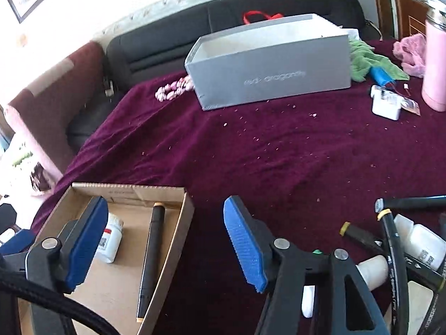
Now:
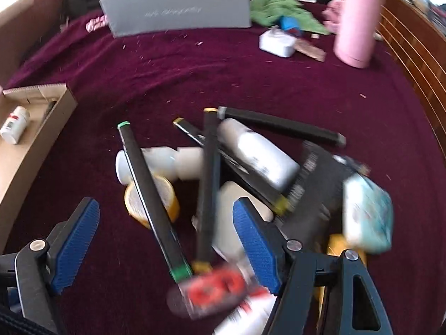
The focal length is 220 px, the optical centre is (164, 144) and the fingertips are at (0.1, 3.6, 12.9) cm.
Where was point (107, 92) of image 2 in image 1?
[235, 193]
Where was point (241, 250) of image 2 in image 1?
out of view
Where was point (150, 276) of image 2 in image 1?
out of view
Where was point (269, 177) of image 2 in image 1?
[432, 264]
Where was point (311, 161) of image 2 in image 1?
out of view
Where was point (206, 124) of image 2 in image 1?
[388, 232]
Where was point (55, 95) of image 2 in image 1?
[162, 199]
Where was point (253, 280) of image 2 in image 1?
out of view
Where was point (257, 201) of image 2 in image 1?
[427, 289]
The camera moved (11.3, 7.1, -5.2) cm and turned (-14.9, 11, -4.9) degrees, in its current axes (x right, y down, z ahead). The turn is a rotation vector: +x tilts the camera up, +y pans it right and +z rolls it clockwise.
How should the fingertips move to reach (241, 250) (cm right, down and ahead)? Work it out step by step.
Match in image 1: out of view, so can't triangulate
Estimated depth: about 13.5 cm
Right of the camera: about 5.4 cm
Down from the camera: about 7.4 cm
Offset = (right, down, depth) - fingertips = (5.4, 7.4, 13.5) - (0.1, 3.6, 12.9) = (5.3, 3.8, 0.6) cm
Between the fingers? no
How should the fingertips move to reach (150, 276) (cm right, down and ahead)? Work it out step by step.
Match in image 1: out of view, so can't triangulate
Estimated depth: about 15.6 cm
Right of the camera: about -1.2 cm
Down from the camera: about 10.7 cm
Offset = (right, down, depth) - fingertips = (-1.2, 10.7, 15.6) - (0.1, 3.6, 12.9) = (-1.3, 7.1, 2.7) cm
Between the fingers? no
